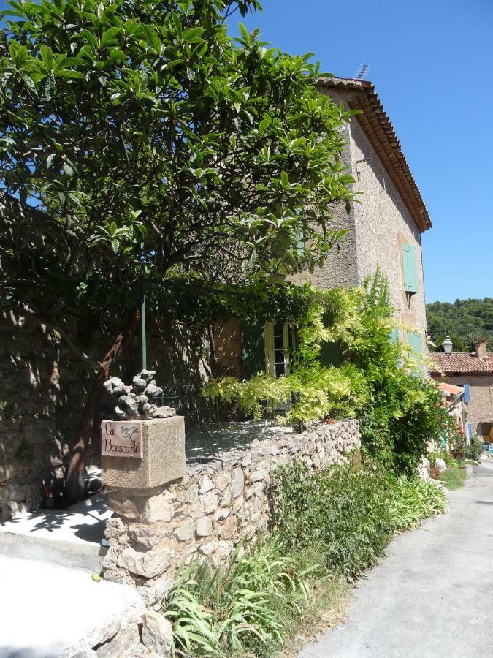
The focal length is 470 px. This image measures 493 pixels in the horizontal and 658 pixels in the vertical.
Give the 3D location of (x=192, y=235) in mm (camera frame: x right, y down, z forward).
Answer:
(-979, -1686, 8539)

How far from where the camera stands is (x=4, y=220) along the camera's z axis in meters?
5.37

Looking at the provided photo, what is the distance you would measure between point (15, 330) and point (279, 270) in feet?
11.0

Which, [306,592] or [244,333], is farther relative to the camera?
[244,333]

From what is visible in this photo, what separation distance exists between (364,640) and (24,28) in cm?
621

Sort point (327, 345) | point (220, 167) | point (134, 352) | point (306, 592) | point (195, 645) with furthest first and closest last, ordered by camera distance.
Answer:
point (327, 345)
point (134, 352)
point (220, 167)
point (306, 592)
point (195, 645)

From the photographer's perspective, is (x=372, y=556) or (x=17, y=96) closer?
(x=17, y=96)

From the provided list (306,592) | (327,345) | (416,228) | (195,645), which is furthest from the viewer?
(416,228)

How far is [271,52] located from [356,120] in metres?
5.86

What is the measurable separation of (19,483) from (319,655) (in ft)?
11.2

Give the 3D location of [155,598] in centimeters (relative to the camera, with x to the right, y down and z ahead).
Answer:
(-71, 210, 367)

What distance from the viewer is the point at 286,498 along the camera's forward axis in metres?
5.52

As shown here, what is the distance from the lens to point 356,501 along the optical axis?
19.4ft

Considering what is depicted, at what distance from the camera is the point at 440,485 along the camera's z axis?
10336 mm

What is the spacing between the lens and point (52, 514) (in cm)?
491

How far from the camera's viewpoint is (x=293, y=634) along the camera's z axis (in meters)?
4.10

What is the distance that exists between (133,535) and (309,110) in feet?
14.6

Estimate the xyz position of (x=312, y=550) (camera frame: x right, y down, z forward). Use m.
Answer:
(0.72, 2.40, 5.12)

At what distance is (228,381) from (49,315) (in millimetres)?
2466

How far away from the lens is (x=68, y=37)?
4.05m

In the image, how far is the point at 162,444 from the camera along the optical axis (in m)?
3.84

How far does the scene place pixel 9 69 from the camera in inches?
149

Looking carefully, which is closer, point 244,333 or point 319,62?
point 319,62
